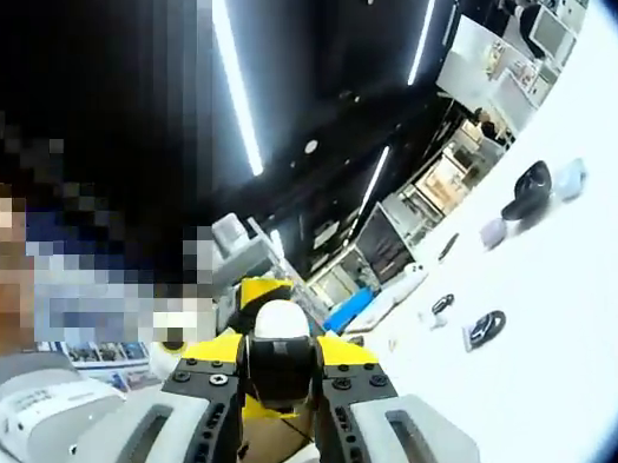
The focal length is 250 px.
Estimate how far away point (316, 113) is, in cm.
298.8
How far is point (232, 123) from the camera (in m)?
2.408
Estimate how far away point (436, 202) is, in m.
4.537
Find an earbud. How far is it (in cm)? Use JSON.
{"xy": [281, 323], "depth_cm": 10.6}
